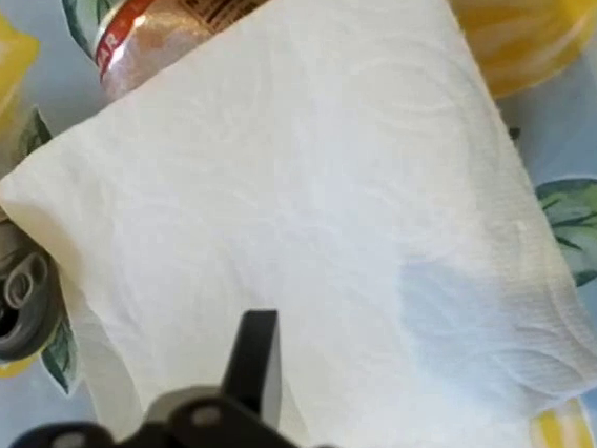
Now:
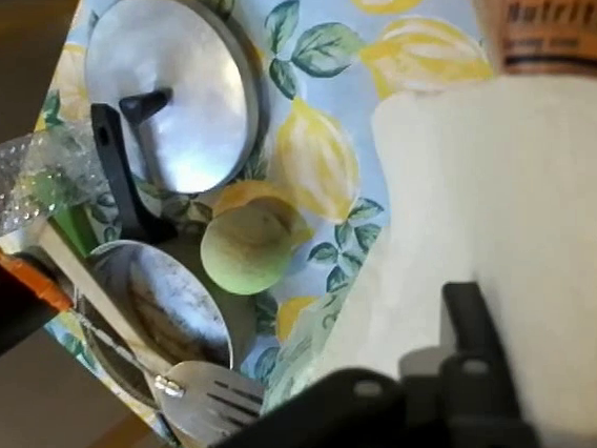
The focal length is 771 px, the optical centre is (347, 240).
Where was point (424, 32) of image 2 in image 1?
out of view
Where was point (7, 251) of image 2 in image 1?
out of view
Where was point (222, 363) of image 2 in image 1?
out of view
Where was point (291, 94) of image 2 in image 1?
out of view
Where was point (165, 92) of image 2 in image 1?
out of view
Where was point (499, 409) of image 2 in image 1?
on the gripper
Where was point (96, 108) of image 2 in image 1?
out of view
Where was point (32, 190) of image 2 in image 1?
out of view
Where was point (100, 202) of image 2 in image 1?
out of view
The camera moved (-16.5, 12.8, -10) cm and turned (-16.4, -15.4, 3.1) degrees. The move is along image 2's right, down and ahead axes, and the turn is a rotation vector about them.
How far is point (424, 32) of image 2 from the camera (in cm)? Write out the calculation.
In image 1: out of view, so can't triangulate
Depth ≈ 49.8 cm
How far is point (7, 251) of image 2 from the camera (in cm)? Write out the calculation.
In image 1: out of view, so can't triangulate
Depth ≈ 71.5 cm
